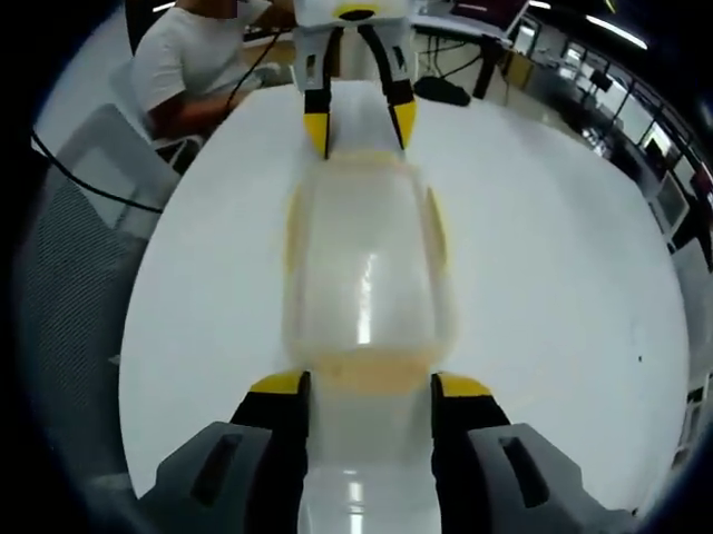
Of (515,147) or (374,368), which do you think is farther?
(515,147)

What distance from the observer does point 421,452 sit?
0.360ft

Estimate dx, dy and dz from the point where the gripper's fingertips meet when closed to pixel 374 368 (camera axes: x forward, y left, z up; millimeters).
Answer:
(5, 6, -3)

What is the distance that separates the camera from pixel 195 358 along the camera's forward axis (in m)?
0.127

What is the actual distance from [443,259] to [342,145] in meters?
0.160

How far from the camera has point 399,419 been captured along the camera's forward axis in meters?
0.119

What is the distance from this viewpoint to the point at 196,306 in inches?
5.65

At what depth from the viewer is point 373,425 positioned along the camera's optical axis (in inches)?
4.63

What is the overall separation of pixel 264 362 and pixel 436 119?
0.336 m

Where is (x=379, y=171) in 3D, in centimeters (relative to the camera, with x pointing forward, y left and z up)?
(20.5, -1.3, 9.2)

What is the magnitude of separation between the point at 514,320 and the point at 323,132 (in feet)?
0.714

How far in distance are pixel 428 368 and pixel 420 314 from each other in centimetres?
3.6

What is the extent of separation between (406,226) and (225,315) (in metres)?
0.149

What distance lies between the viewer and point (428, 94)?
0.292 m

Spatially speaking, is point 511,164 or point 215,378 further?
point 511,164

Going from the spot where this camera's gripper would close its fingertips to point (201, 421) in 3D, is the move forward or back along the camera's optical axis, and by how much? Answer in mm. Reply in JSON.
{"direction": "back", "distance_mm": 20}

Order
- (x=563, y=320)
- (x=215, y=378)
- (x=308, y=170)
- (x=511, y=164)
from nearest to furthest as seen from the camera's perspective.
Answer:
(x=215, y=378) < (x=563, y=320) < (x=308, y=170) < (x=511, y=164)

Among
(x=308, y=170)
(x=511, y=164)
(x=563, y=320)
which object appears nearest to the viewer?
(x=563, y=320)

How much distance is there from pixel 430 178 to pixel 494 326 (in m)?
0.143

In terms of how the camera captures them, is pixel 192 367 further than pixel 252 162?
No

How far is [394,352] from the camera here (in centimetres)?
13.7

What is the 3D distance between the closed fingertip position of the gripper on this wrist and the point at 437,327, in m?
0.043

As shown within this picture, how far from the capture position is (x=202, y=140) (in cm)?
40.8

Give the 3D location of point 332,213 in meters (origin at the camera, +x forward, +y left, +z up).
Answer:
(0.182, 0.026, 0.046)

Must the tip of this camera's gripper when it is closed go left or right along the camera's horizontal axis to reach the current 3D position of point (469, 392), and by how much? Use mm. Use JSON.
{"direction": "right", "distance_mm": 33}

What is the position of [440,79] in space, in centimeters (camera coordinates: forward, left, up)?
(28.6, -12.7, 32.5)

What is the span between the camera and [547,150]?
0.892ft
